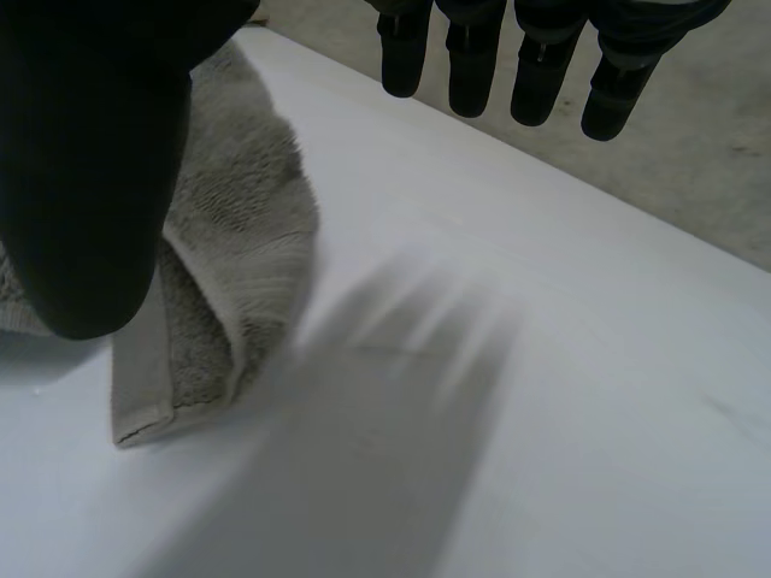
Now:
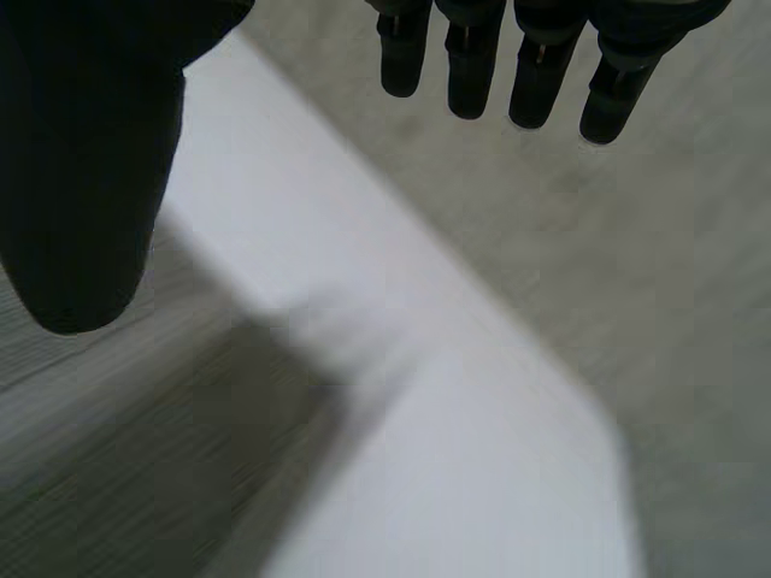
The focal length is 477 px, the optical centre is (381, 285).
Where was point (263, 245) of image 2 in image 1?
[540, 254]
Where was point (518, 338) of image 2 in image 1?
[743, 269]
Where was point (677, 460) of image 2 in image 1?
out of view
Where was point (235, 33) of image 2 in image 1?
[373, 81]
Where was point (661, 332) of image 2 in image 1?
out of view
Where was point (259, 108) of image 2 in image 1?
[441, 140]
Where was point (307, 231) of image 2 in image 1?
[552, 231]
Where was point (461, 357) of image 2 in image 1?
[720, 300]
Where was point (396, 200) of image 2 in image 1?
[571, 177]
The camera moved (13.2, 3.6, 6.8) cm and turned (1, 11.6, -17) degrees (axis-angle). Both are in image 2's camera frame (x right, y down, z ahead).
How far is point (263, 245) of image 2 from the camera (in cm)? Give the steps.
Match in image 1: (540, 254)
Lens distortion: small
Corrected for the turn = (540, 254) rotated by (-1, -11.6, 17) degrees = (440, 295)
Shift in x = 440 - 263 = 177 px
Pixels from centre = 440 - 381 = 59 px
Depth = (focal length * move right - pixels from centre * move ahead) / shift = (477 * 13.2 - 59 * 6.8) / 177 = (6296.4 - 401.2) / 177 = 5895.2 / 177 = 33.3 cm
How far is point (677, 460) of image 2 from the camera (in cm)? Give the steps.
Match in image 1: out of view, so can't triangulate
Depth ≈ 56.3 cm
